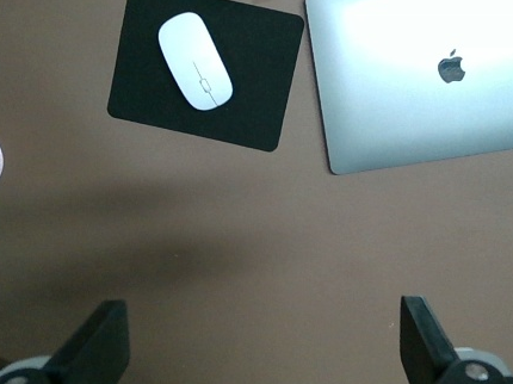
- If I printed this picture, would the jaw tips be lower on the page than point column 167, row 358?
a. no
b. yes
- a.
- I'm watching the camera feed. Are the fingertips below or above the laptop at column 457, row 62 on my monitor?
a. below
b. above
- a.
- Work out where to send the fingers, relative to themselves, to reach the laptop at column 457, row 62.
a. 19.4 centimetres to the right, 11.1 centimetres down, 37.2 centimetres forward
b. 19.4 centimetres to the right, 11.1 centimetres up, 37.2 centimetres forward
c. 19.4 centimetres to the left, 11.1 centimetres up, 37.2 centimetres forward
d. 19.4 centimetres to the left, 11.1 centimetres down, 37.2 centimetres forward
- b.
